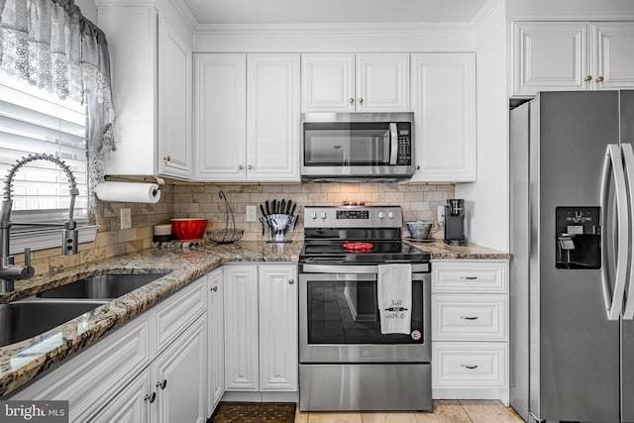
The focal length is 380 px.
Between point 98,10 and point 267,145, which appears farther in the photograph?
point 267,145

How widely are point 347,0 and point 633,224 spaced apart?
76.2 inches

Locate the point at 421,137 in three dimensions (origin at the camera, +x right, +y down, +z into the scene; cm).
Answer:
(72, -51, 263)

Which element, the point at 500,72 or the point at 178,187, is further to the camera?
the point at 178,187

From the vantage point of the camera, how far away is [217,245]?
2754 mm

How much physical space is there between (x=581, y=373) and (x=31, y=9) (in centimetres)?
296

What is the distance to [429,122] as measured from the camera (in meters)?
2.62

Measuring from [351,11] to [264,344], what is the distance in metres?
2.14

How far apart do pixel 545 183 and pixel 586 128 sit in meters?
0.35

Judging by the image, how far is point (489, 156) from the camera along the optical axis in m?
2.45

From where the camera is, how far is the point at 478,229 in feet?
8.52

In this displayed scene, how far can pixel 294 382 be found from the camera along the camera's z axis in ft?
7.50

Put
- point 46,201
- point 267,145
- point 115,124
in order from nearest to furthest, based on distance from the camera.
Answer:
1. point 46,201
2. point 115,124
3. point 267,145

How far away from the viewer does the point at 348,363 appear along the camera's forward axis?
2.22 m

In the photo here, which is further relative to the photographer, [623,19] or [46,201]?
[623,19]

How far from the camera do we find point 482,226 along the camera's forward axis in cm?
253

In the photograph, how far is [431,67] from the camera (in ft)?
8.58

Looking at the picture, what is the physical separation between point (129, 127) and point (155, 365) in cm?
126

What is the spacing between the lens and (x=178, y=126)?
2361 millimetres

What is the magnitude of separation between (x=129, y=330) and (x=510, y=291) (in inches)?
79.0

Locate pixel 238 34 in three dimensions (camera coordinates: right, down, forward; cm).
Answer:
(-54, -122, 262)

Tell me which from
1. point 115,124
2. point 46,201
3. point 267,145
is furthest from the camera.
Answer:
point 267,145

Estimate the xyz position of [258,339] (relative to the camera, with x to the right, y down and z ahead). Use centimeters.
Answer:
(-35, 77, 228)
